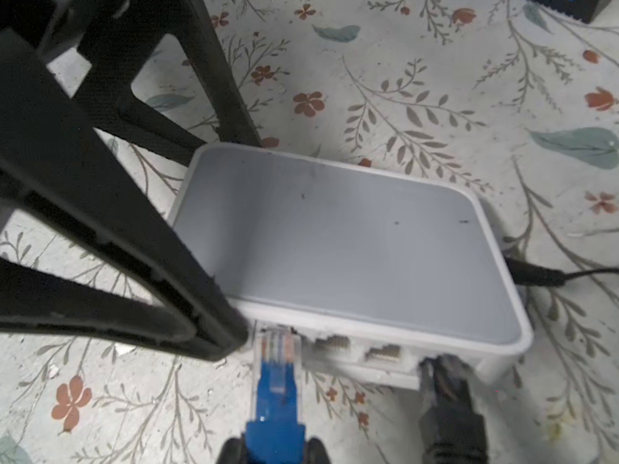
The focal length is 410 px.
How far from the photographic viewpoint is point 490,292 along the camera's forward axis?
12.3cm

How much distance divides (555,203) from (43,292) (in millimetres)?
181

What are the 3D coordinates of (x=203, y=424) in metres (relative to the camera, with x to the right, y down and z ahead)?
(-0.041, 0.068, 0.154)

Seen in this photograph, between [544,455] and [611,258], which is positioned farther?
[611,258]

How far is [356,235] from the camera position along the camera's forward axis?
129 millimetres

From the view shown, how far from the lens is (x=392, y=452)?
5.64 inches

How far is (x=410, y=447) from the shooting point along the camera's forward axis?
0.144 m

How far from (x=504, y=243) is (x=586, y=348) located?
42 millimetres

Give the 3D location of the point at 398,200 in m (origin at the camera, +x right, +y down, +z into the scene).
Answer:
(0.029, -0.010, 0.145)

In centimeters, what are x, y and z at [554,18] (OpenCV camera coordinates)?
(12.1, -10.0, 21.6)

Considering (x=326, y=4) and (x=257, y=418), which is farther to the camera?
(x=326, y=4)

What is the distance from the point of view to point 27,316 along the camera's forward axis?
0.285 feet

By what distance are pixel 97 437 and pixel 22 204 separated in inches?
5.05

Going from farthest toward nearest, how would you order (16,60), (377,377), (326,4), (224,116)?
(326,4) > (224,116) > (377,377) > (16,60)

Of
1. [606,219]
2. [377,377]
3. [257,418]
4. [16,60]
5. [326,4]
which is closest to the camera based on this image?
[16,60]

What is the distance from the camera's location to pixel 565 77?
0.656ft

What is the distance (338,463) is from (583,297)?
4.06 inches

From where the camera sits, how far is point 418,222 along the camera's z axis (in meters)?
0.140

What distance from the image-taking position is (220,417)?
0.155 m

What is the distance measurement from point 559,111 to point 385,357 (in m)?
0.143

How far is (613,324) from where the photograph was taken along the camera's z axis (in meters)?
0.152
